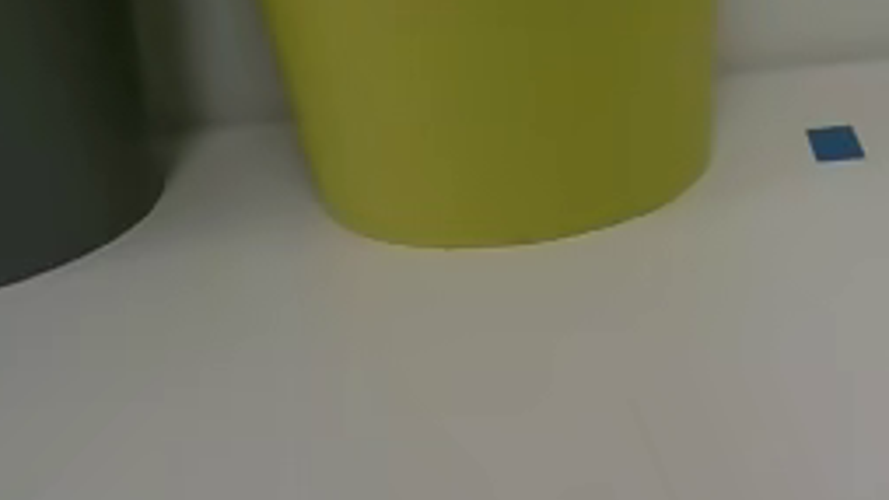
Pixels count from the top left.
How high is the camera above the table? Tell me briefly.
It's 0.196 m up.

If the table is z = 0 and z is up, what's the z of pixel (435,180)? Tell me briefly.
Its height is 0.027 m.

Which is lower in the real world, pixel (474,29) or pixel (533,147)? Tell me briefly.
It's pixel (533,147).

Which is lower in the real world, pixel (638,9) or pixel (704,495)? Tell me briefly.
It's pixel (704,495).

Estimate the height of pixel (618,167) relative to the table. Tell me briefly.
It's 0.021 m up.

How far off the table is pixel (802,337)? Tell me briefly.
Its height is 0.000 m.

